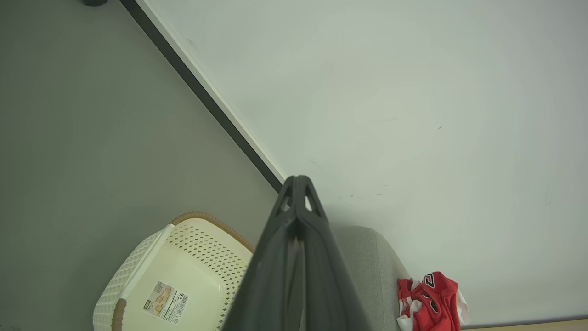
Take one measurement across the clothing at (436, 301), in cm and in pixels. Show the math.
True size ≈ 16.1 cm
Edge pixels: (399, 301), (465, 301)
Size in the image = 465 - 399 = 66 px
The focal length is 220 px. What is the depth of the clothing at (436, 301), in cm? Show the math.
Distance = focal length · true size / size in the image = 220 · 16.1 / 66 = 53.7 cm
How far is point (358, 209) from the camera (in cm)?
84.5
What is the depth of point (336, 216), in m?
0.879
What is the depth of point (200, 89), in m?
0.641
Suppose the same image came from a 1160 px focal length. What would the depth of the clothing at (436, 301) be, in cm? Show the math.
Distance = focal length · true size / size in the image = 1160 · 16.1 / 66 = 283.0 cm
